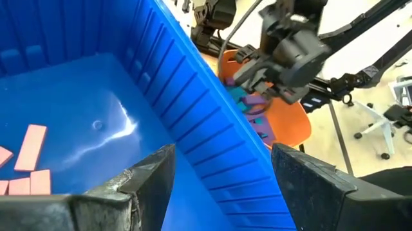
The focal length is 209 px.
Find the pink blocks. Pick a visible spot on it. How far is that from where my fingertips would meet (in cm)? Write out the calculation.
Where the fingertips would meet: pixel (226, 153), depth: about 11.0 cm
Pink blocks: pixel (26, 159), depth: about 32.4 cm
Ahead = object depth - fingertip depth = 32.4 - 11.0 = 21.4 cm
Right of the fingertips: about -29.6 cm
Down from the fingertips: about 4.9 cm
Distance = sqrt(ahead^2 + right^2 + down^2) = sqrt(21.4^2 + (-29.6)^2 + 4.9^2) = 36.9 cm
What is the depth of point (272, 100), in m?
0.620
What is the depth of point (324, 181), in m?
0.067
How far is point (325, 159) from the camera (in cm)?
184.8
